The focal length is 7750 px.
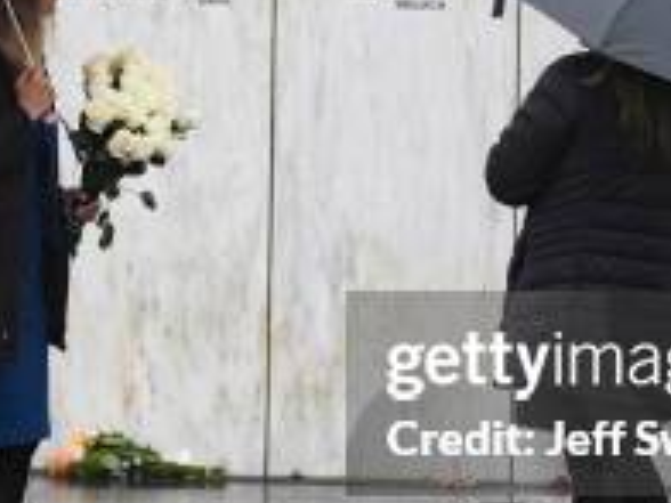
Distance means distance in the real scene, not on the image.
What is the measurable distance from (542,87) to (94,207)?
1.57 metres

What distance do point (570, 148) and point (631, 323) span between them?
1.60 feet

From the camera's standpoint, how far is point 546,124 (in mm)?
18108

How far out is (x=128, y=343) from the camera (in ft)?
102

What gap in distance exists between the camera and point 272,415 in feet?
102

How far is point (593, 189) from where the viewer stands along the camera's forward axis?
712 inches

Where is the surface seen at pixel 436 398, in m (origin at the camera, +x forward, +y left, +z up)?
(31.87, -0.41, -0.61)

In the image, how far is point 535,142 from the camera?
59.4 feet

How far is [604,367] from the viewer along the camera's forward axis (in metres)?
17.8

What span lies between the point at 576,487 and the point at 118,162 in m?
1.89

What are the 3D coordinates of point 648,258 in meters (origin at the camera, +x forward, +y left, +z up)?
(18.15, -0.73, -0.02)

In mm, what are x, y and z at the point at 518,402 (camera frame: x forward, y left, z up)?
(18361, -434, -357)

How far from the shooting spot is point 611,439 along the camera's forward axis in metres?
18.0

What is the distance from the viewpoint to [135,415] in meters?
31.0

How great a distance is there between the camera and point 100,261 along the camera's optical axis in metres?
31.0

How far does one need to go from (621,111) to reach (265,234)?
12725mm

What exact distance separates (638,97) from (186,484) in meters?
12.5
